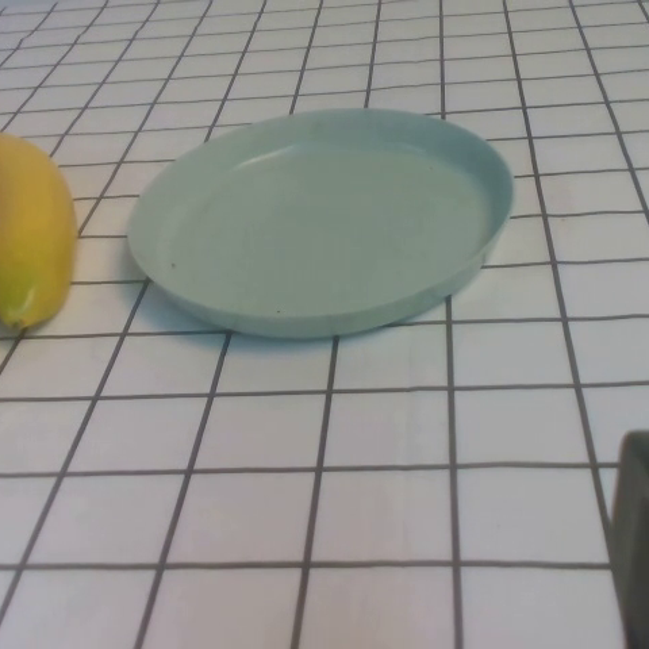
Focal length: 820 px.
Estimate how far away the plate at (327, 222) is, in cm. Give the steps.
Physical span ≈ 18.4 cm
Edge pixels: (131, 249), (512, 198)
Apparent span = √((512 - 131)² + (249 - 198)²) = 384 px
Distance = focal length · physical span / apparent span = 820 · 18.4 / 384 = 39.3 cm
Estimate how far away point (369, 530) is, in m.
0.276
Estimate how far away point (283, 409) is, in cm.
32.4
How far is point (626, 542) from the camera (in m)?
0.115
